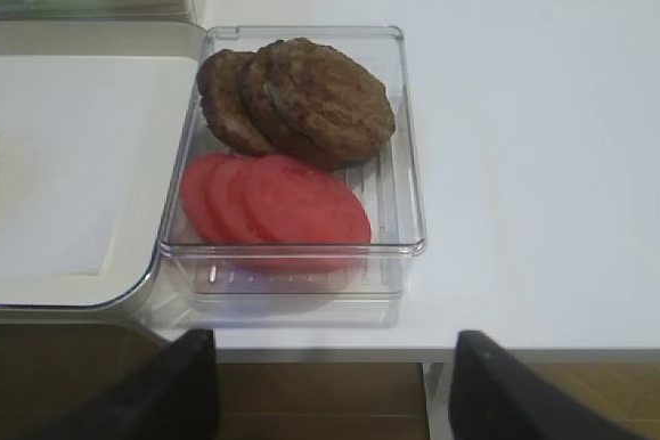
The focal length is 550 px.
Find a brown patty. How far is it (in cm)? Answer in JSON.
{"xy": [223, 111], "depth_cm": 32.9}
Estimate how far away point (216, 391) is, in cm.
12.2
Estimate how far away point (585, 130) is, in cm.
40.1
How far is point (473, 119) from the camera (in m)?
0.408
